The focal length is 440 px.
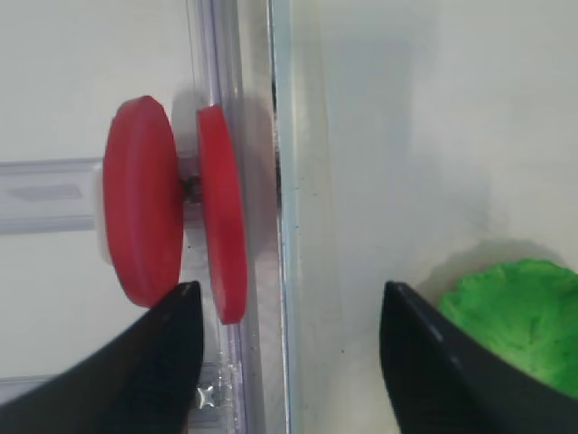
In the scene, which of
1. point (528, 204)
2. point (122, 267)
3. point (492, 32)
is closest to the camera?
point (122, 267)

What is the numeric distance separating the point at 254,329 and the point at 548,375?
15.1 centimetres

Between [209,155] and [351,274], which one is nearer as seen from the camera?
[209,155]

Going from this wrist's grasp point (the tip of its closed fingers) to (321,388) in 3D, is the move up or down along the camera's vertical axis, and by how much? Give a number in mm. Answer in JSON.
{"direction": "down", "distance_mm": 77}

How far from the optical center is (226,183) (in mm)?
138

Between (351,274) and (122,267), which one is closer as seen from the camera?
(122,267)

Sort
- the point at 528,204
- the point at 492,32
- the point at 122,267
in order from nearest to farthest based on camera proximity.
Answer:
the point at 122,267 → the point at 492,32 → the point at 528,204

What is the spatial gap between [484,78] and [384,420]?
0.625 ft

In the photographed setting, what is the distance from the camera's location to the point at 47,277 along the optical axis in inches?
8.77

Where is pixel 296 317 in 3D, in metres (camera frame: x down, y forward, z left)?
(0.063, 0.229, -0.003)

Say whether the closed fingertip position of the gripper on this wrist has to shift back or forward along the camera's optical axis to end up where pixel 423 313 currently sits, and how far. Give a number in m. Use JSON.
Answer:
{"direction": "back", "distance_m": 0.024}

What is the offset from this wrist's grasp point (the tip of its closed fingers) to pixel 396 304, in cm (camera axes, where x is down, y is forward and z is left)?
(-0.3, -1.7, -2.4)

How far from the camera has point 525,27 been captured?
8.09 inches

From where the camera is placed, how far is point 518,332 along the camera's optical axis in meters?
0.216

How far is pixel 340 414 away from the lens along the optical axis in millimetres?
249

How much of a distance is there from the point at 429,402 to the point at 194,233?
15.8 centimetres

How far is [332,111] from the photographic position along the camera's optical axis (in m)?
0.211

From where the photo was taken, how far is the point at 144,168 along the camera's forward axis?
0.142m

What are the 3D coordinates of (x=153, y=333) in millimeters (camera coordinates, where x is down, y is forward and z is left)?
(27, 88, 27)

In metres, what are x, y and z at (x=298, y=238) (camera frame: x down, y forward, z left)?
(0.021, 0.222, -0.004)

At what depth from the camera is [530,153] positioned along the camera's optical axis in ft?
0.720

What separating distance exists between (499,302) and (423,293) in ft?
0.123

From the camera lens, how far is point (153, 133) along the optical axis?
15.6cm

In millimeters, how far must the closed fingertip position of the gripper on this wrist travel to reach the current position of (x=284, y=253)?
103

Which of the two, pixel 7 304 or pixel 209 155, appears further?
pixel 7 304

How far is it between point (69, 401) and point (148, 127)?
10.2cm

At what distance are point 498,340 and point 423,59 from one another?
0.458 feet
